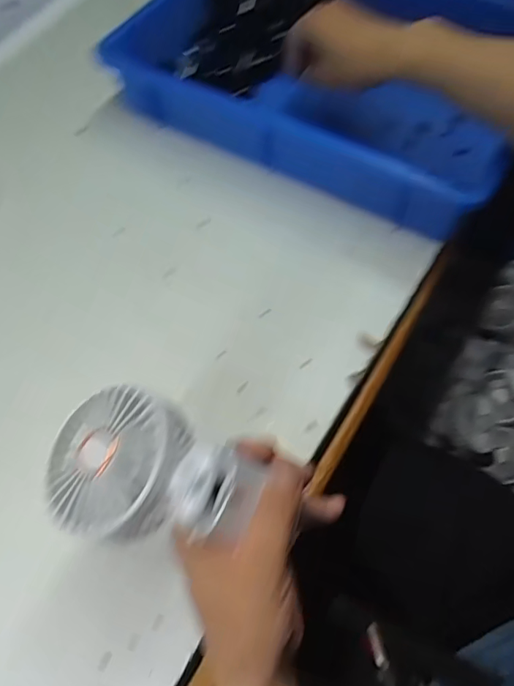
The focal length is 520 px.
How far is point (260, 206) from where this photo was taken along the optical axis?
544 mm

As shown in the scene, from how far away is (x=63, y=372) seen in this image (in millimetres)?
557

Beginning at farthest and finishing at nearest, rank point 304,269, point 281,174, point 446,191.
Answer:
point 281,174
point 304,269
point 446,191

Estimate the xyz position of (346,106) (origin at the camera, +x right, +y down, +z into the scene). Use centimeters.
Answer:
(10.0, -26.3, 57.2)

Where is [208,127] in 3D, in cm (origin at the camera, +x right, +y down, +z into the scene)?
(-5.2, -23.3, 56.0)

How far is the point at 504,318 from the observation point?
3.000 ft

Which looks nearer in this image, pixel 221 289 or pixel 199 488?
pixel 199 488

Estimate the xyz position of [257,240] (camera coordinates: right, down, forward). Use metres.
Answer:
(0.000, -0.103, 0.518)

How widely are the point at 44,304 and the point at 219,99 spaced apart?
280 millimetres

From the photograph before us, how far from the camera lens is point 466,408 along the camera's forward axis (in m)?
0.822

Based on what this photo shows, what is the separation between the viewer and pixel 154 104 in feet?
1.873

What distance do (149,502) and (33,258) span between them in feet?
1.235

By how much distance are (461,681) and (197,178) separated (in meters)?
0.537

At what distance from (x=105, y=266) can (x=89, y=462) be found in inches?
12.09

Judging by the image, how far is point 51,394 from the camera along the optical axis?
0.559 metres

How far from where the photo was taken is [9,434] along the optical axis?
560 millimetres

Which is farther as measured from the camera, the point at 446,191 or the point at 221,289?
the point at 221,289

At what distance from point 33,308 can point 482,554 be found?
54.5cm

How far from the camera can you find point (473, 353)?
0.885m

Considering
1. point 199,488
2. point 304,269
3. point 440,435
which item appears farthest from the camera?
point 440,435

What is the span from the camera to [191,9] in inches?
24.48

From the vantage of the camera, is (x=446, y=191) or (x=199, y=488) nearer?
(x=199, y=488)

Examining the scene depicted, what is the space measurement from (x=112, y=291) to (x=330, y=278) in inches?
8.86
